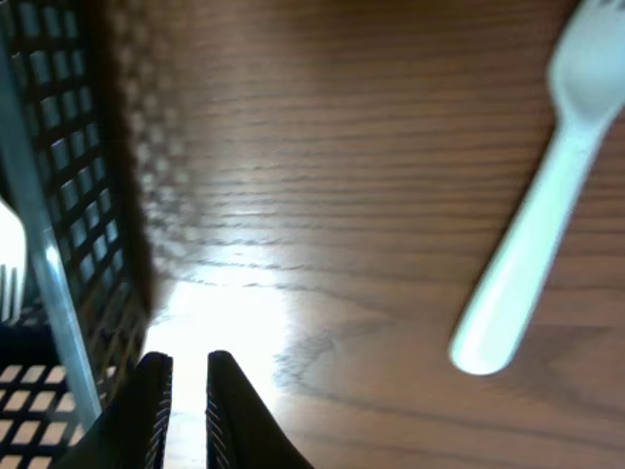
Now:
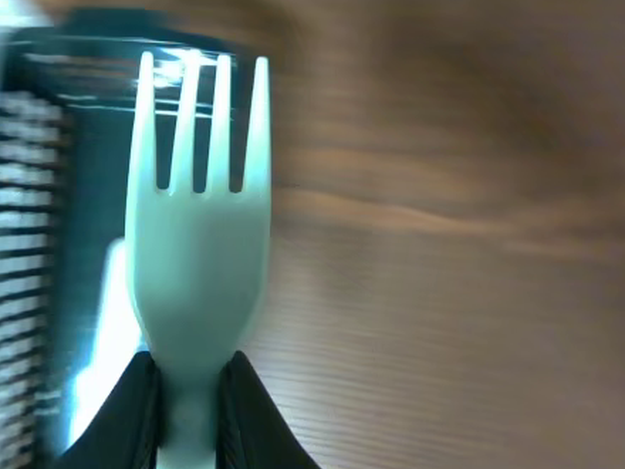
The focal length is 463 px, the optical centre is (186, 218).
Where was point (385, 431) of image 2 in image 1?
[363, 164]
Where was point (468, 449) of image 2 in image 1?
[493, 168]
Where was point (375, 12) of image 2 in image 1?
out of view
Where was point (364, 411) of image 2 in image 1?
[328, 141]
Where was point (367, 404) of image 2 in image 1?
[331, 129]
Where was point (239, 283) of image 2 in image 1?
moved
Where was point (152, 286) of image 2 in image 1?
moved
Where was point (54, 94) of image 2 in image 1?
out of view
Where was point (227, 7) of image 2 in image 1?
out of view
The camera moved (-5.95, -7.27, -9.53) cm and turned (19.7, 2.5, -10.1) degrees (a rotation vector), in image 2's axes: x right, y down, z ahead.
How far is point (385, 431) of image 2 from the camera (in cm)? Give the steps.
Same point in image 1: (363, 164)
Lens distortion: small
With the camera's turn undone = (363, 164) rotated by (-19.7, -2.5, 10.1) degrees = (338, 355)
Disparity in y = 355 - 431 = -76 px
Pixels from centre = 355 - 218 = 137 px
Depth = (focal length * move down - pixels from centre * move ahead) / disparity = (463 * (-7.27) - 137 * (-9.53)) / (-76) = (-3366.01 - (-1305.61)) / (-76) = -2060.4 / (-76) = 27.1 cm
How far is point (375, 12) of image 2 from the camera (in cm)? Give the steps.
Same point in image 1: out of view, so can't triangulate
Depth ~ 26.6 cm
